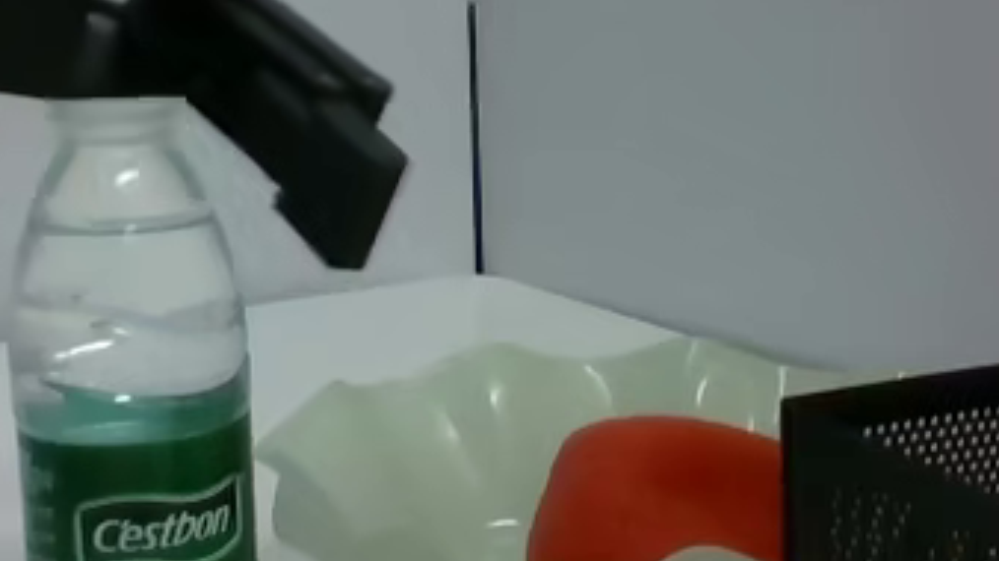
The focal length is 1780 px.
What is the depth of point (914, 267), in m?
0.73
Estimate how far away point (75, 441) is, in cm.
43.4
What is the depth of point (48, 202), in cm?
44.1
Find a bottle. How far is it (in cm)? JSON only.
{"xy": [134, 438], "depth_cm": 43.3}
